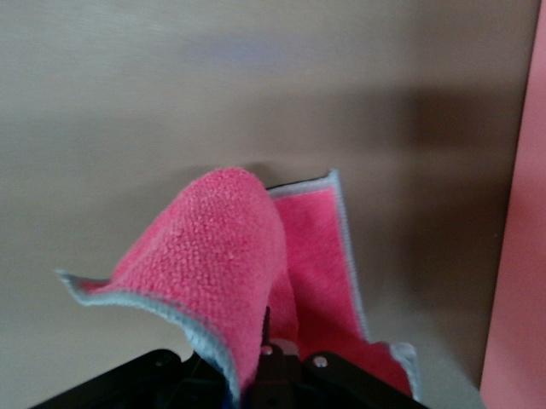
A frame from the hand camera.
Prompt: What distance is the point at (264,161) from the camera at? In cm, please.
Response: 17.9

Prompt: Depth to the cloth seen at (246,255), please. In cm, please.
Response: 12.1

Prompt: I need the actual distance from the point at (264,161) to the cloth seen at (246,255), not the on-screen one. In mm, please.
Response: 72

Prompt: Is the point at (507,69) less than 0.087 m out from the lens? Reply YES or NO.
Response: NO

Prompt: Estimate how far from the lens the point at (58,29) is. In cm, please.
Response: 15.5

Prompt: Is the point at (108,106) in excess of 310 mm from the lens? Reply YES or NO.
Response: NO

